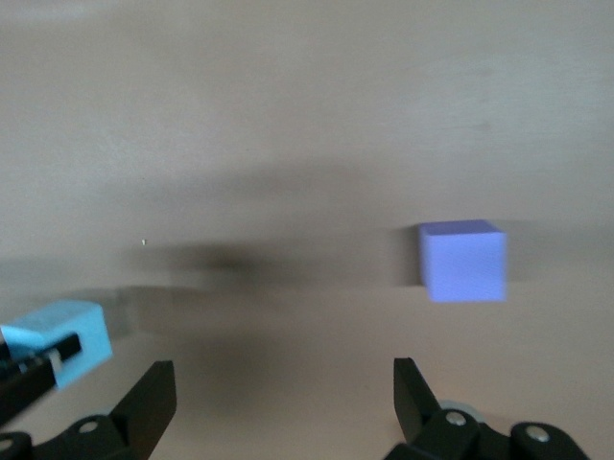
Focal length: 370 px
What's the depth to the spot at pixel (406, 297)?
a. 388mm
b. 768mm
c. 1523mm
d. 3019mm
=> a
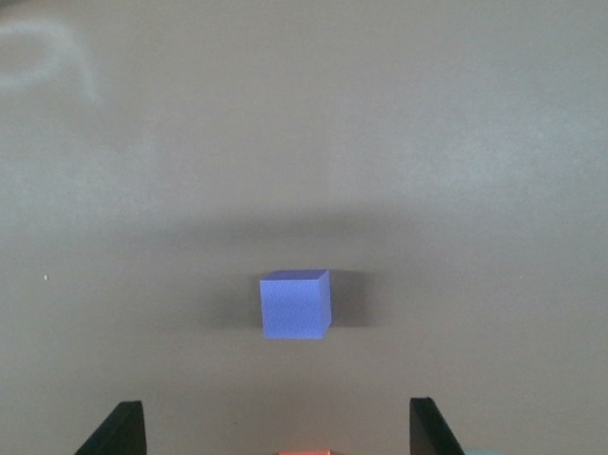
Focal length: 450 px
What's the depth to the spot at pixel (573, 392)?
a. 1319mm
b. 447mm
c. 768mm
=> b
